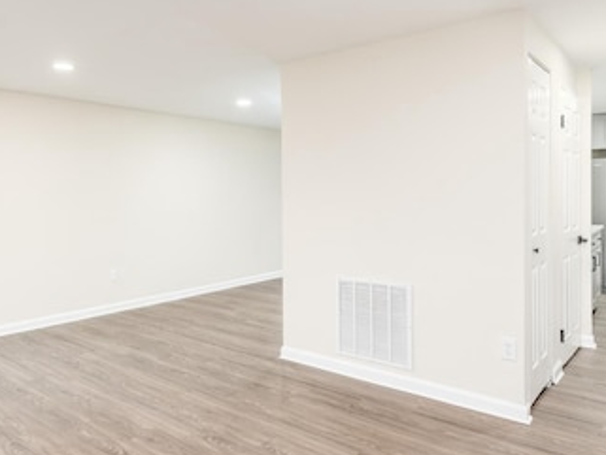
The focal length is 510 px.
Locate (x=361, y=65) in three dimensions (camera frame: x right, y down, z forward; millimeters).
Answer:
(400, -1185, 3755)

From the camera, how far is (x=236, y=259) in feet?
25.0

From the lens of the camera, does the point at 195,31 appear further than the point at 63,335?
No

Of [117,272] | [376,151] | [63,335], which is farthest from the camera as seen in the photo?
[117,272]

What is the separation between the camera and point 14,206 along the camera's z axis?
483 centimetres

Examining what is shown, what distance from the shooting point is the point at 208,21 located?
122 inches

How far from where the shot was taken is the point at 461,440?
9.89ft

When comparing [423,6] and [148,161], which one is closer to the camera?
[423,6]

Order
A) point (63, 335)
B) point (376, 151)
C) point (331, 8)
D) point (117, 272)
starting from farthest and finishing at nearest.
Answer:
point (117, 272) > point (63, 335) > point (376, 151) > point (331, 8)

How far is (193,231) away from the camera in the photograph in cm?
691

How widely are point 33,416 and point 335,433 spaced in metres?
1.85

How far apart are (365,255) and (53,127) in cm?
361

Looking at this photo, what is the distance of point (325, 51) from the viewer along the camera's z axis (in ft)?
12.7

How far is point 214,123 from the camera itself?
7.15m

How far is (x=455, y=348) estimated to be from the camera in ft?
11.5

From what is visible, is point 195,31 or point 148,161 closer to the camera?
point 195,31

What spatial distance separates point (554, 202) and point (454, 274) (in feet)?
3.38

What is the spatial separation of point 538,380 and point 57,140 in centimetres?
483

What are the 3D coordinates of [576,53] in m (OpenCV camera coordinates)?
(2.06, -1.35, 4.21)

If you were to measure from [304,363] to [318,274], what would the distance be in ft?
2.38

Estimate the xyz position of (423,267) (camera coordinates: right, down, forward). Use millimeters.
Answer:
(774, 254, 3584)

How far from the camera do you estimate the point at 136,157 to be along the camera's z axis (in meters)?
6.08

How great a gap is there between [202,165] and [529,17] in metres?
4.71
